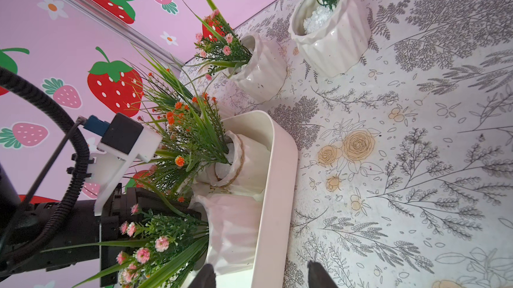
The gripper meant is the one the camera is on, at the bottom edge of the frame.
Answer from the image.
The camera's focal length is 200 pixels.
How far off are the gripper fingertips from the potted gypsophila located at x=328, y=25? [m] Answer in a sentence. Distance from the claw tips to the potted gypsophila located at x=328, y=25 is estimated at 0.263 meters.
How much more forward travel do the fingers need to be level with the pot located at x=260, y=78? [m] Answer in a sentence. Looking down the gripper's axis, the fingertips are behind the pot located at x=260, y=78 by 0.311 meters.
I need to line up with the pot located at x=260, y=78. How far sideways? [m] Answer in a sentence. To line the gripper up with the pot located at x=260, y=78, it needs to move 0.002 meters left.
